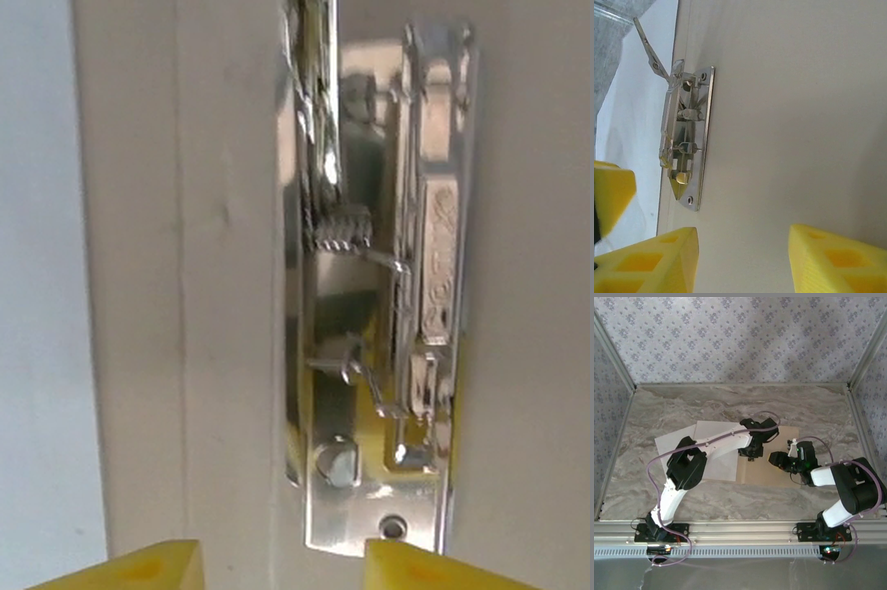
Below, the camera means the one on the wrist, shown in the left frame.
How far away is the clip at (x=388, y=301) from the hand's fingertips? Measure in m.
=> Approximately 0.056 m.
